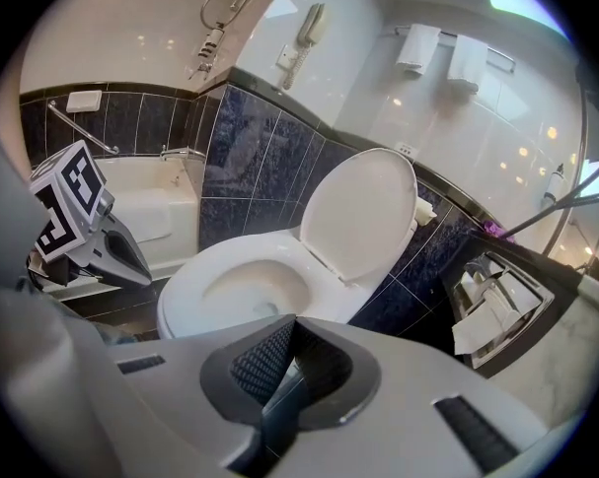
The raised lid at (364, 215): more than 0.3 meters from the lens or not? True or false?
True.
